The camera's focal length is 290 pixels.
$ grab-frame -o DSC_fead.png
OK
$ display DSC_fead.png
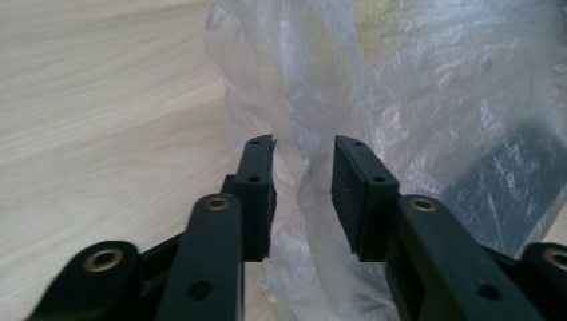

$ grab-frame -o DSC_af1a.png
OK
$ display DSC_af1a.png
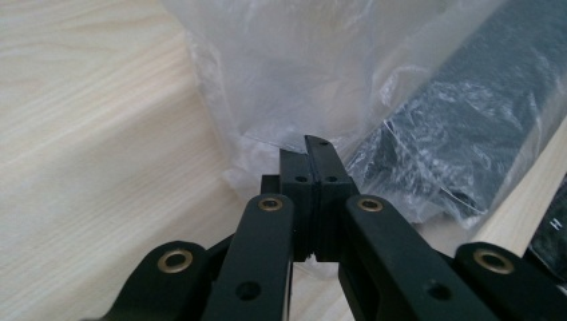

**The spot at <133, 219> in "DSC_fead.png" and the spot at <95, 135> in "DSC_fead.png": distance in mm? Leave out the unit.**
72

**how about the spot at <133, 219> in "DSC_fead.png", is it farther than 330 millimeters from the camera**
no

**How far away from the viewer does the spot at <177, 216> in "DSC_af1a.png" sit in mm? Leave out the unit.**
132

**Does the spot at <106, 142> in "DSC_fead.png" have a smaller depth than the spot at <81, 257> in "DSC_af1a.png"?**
no

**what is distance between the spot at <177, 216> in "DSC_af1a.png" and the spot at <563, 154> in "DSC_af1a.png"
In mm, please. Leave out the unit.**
272

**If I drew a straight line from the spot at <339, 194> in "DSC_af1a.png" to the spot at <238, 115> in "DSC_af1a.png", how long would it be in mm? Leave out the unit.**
89

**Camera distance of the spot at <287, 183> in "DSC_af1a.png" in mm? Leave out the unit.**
85

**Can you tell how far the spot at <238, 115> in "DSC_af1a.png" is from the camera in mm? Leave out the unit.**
156

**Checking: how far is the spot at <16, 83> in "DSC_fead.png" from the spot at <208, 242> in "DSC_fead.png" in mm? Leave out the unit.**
246

